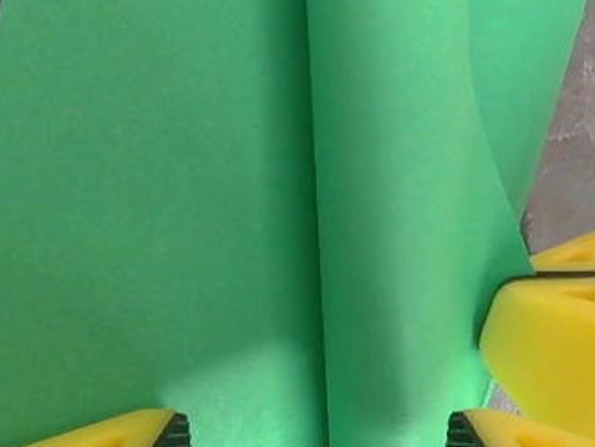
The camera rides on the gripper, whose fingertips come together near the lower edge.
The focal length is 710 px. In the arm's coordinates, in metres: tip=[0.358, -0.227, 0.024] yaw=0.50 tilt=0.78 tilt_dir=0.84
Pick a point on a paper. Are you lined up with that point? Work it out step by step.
Paper: at (174, 104)
Going straight down, the gripper lands at: (258, 405)
Gap right in the picture ~ -0.011 m
Gap up in the picture ~ 0.045 m
Picture right, in the arm's axes = (cos(yaw), sin(yaw)) = (cos(0.50), sin(0.50)) = (0.878, 0.479)
Picture up, in the arm's axes = (-sin(yaw), cos(yaw)) = (-0.479, 0.878)
Move = gap right * picture right + gap up * picture up = -0.011 * (0.878, 0.479) + 0.045 * (-0.479, 0.878) = (-0.031, 0.034) m
Target = tip + move = (0.358, -0.227) + (-0.031, 0.034) = (0.327, -0.193) m
Distance to move = sqrt((-0.031)**2 + 0.034**2) = 0.046 m
Lined up (within 0.02 m)? 0.046 >= 0.02, so no
